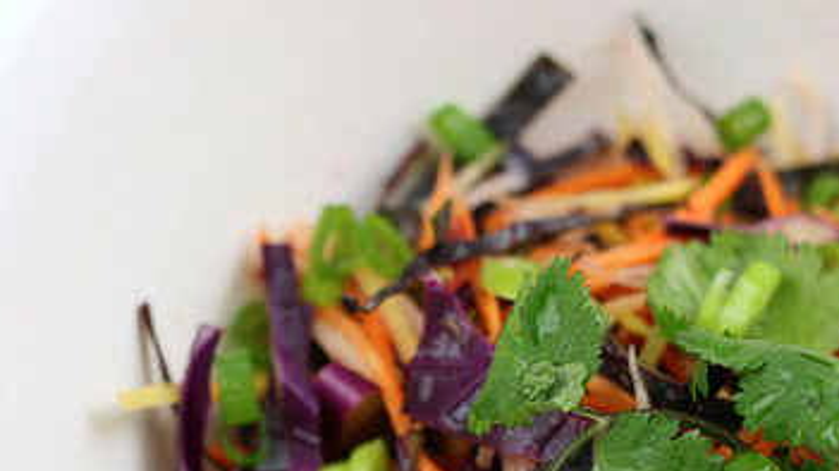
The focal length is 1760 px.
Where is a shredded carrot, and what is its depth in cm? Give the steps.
Pixel: (374, 362)
Opposite edges: (338, 307), (407, 431)
Apparent span = sqrt((407 - 338)**2 + (431 - 307)**2) = 142 px
Real span ~ 2.2 cm
Depth = focal length * real span / apparent span = 1760 * 2.2 / 142 = 27.3 cm
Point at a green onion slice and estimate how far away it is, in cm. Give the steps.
Pixel: (240, 405)
Opposite edges: (230, 350), (249, 465)
Apparent span = sqrt((249 - 230)**2 + (465 - 350)**2) = 117 px
Real span ~ 1.8 cm
Depth = focal length * real span / apparent span = 1760 * 1.8 / 117 = 27.1 cm
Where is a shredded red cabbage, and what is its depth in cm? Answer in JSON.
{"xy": [299, 450], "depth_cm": 26.5}
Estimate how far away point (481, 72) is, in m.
0.28
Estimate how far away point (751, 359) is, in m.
0.23
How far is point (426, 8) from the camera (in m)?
0.27
